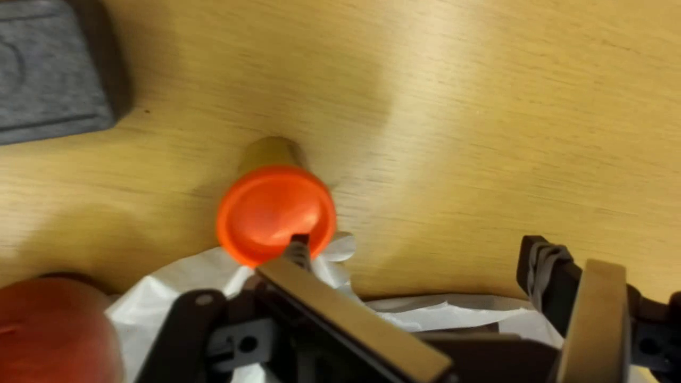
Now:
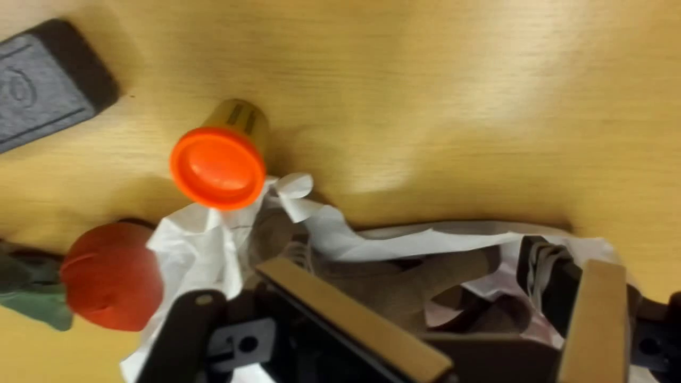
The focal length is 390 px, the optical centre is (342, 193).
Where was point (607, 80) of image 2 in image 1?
[609, 175]
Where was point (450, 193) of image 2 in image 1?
[461, 265]
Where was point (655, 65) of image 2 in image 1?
[641, 169]
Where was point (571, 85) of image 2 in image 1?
[584, 175]
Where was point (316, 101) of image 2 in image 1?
[367, 155]
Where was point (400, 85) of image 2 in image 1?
[452, 152]
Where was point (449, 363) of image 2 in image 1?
on the gripper
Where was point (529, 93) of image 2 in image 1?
[553, 177]
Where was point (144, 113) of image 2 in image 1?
[154, 134]
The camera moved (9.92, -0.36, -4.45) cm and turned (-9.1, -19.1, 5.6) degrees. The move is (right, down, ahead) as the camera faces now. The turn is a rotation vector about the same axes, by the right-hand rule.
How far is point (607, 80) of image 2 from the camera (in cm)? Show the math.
Same point in image 1: (609, 175)
Lens distortion: small
Corrected for the turn = (609, 175) rotated by (9.1, 19.1, -5.6) degrees = (876, 46)
Shift in x = 876 - 607 = 269 px
Pixels from centre = 876 - 342 = 534 px
Depth = (focal length * move right - pixels from centre * move ahead) / shift = (390 * 9.92 - 534 * (-4.45)) / 269 = (3868.8 - (-2376.3)) / 269 = 6245.1 / 269 = 23.2 cm
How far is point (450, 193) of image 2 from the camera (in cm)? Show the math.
Same point in image 1: (461, 265)
Lens distortion: small
Corrected for the turn = (461, 265) rotated by (9.1, 19.1, -5.6) degrees = (627, 188)
Shift in x = 627 - 450 = 177 px
Pixels from centre = 627 - 342 = 285 px
Depth = (focal length * move right - pixels from centre * move ahead) / shift = (390 * 9.92 - 285 * (-4.45)) / 177 = (3868.8 - (-1268.25)) / 177 = 5137.05 / 177 = 29.0 cm
